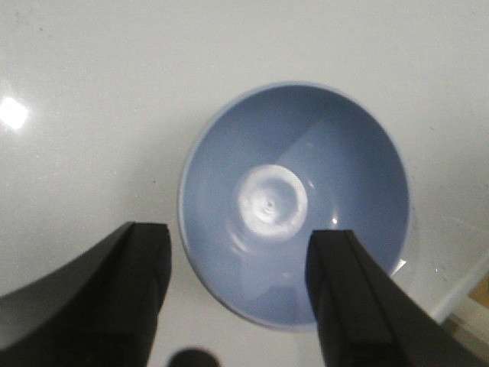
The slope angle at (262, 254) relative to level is 56°.
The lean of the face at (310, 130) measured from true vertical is 32°.
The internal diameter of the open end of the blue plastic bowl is 125 millimetres.
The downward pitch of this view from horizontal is 82°.
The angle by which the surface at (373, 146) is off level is 61°.
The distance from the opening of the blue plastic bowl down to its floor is 70 millimetres.
